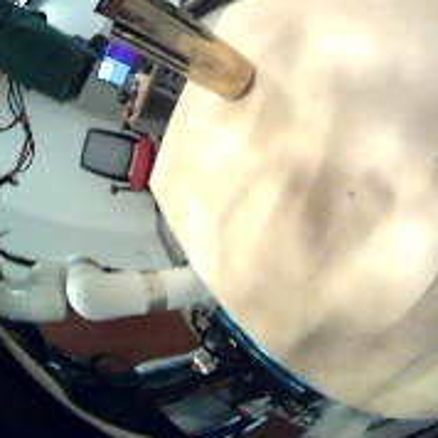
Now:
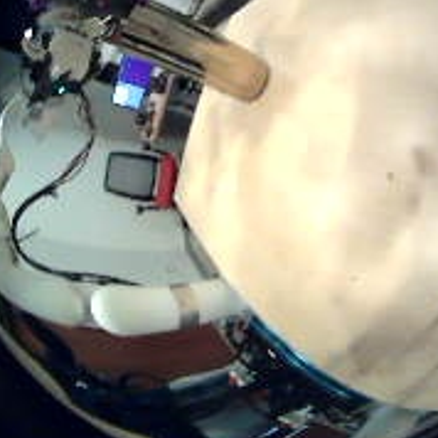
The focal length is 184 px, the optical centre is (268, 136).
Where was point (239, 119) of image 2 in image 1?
[220, 116]
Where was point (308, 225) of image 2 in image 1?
[278, 225]
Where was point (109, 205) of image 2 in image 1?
[84, 183]
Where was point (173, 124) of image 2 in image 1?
[155, 105]
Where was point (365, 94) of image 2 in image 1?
[347, 108]
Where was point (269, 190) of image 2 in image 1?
[244, 188]
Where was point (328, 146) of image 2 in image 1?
[305, 153]
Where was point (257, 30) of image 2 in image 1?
[248, 30]
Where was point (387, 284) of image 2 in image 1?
[347, 289]
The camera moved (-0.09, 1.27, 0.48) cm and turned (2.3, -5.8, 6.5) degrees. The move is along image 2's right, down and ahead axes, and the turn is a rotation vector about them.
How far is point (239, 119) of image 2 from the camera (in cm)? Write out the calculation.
Match in image 1: (220, 116)
Lens distortion: small
With the camera's turn undone = (220, 116) rotated by (-2.3, 5.8, -6.5) degrees = (238, 128)
Parallax in y = 128 - 119 = 9 px, too small to triangulate
Depth: about 41.8 cm
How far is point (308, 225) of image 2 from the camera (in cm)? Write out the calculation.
Match in image 1: (278, 225)
Lens distortion: too large to triangulate
Depth: about 23.4 cm
